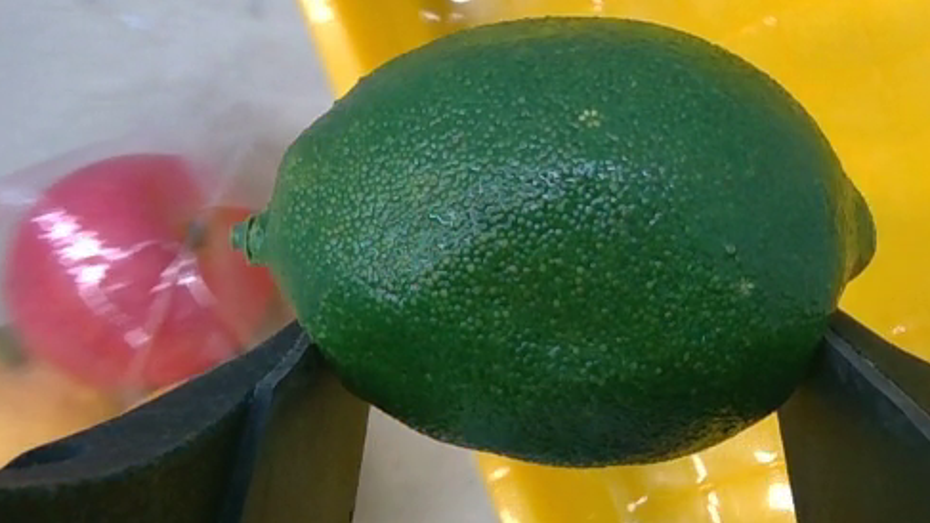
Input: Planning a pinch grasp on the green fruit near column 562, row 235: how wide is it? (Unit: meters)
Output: 0.07
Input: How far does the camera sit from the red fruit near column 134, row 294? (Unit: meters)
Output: 0.24
